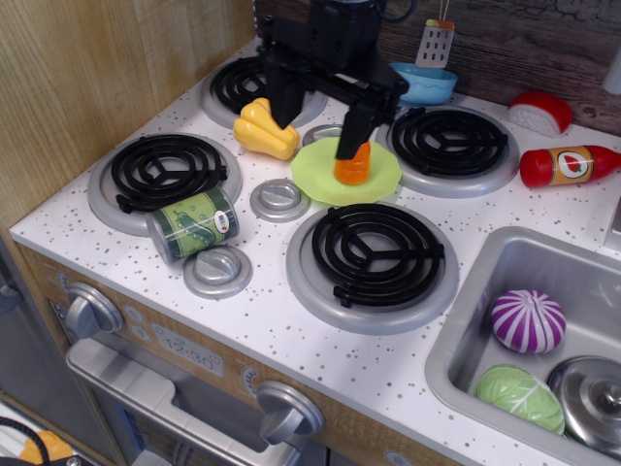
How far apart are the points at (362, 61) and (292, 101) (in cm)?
7.0
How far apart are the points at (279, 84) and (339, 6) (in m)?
0.078
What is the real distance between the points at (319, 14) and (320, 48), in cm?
2.1
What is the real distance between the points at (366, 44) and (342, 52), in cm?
2.8
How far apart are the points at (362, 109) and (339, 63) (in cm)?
3.0
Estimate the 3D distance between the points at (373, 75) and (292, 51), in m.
0.061
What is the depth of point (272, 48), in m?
0.379
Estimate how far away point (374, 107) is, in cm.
35.1
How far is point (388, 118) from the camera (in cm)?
35.8
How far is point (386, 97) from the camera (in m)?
0.365
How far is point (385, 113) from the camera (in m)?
0.356
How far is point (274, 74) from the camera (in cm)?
37.2
